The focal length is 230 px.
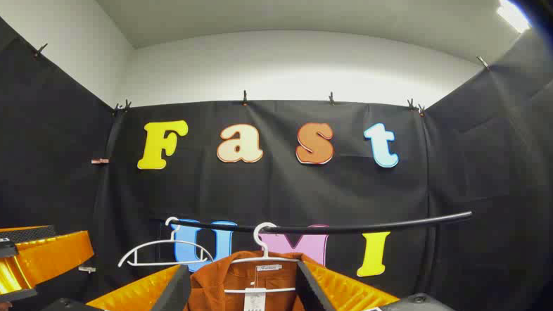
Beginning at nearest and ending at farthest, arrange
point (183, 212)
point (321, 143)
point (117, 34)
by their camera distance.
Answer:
point (183, 212)
point (321, 143)
point (117, 34)

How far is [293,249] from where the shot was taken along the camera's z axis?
35.67 inches

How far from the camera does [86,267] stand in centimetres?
68.0

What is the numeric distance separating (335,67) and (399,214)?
151.7 centimetres

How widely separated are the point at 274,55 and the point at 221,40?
0.605m

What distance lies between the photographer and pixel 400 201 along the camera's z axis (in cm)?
102.9

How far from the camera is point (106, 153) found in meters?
1.003

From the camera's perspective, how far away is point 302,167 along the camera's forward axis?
3.573ft

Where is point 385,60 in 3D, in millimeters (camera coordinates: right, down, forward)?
(1221, -1141, 2012)

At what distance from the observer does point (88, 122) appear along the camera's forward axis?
2.812ft

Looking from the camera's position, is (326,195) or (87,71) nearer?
(326,195)

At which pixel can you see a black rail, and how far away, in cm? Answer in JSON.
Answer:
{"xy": [352, 229], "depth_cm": 39.3}

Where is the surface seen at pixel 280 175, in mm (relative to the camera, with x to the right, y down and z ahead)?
(20, 108, 1065)

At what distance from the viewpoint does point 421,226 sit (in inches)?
12.87

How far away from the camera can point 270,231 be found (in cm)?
47.6

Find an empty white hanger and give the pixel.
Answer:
(165, 248)

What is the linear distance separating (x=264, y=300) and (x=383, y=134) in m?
1.125

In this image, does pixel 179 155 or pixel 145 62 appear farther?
pixel 145 62

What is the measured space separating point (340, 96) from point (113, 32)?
2293 mm
